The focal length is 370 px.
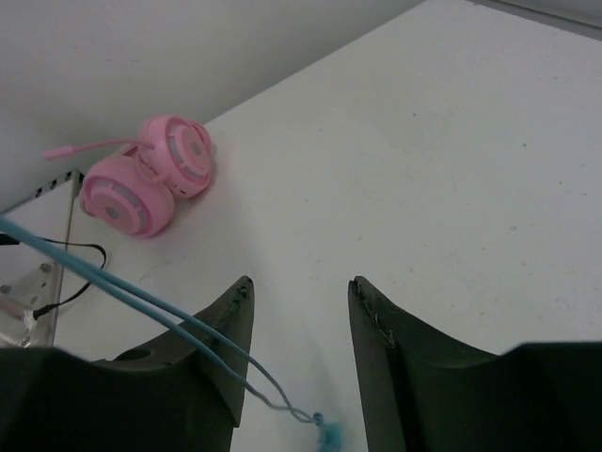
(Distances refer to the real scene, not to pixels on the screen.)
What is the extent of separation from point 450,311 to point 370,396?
0.657ft

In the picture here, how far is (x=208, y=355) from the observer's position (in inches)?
3.05

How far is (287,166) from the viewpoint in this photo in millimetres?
457

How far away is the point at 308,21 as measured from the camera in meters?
0.666

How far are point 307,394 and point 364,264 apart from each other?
12.0cm

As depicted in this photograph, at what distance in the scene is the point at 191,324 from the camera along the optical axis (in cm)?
9.6

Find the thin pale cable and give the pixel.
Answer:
(142, 301)

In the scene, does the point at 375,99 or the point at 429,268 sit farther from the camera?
the point at 375,99

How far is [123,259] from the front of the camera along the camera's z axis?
45.9 cm

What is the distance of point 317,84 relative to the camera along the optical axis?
55.7cm

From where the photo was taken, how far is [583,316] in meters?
0.243

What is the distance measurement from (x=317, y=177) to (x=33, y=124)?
0.525 m

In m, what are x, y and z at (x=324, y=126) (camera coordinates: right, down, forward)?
(0.033, -0.139, 0.483)

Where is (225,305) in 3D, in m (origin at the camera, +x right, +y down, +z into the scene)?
(-0.023, 0.022, 0.111)

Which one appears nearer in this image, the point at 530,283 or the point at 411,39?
the point at 530,283

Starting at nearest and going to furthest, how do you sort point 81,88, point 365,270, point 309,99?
point 365,270, point 309,99, point 81,88

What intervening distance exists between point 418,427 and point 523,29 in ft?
1.851

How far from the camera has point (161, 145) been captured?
0.415 metres
